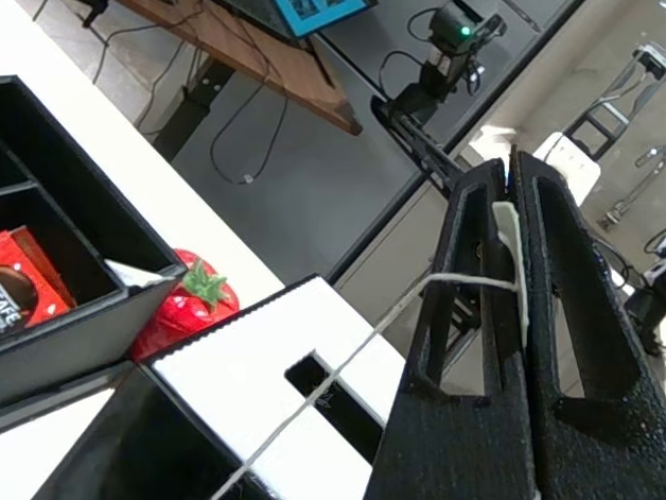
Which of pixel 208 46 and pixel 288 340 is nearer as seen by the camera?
pixel 288 340

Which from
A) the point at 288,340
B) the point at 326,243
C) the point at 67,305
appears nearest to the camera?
the point at 288,340

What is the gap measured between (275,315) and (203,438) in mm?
78

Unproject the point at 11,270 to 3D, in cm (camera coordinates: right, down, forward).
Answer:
(-16.1, 0.9, 38.3)

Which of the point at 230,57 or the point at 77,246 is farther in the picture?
the point at 230,57

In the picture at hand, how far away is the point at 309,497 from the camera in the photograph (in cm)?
21.7

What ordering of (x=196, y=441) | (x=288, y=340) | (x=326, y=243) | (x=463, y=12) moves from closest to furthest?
1. (x=196, y=441)
2. (x=288, y=340)
3. (x=463, y=12)
4. (x=326, y=243)

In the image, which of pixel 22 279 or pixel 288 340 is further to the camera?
pixel 22 279

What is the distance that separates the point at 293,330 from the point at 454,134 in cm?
140.2

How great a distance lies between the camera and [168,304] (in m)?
0.43

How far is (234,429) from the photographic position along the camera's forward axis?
0.739ft

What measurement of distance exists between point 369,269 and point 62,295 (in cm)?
147.1

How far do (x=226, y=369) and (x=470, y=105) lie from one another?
4.794ft

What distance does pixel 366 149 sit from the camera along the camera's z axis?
1726 mm

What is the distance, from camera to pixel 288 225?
186.8cm

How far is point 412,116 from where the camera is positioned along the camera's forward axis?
1412 mm

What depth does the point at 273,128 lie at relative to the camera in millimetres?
1844

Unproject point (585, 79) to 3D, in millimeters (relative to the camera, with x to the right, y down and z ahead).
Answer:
(771, -520, 1973)

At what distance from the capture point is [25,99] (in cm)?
43.5

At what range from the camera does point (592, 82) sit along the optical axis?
1965mm

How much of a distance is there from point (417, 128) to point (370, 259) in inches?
20.19

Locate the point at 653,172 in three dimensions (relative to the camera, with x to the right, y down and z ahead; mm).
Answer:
(953, -227, 1903)

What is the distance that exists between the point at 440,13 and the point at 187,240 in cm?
78.3
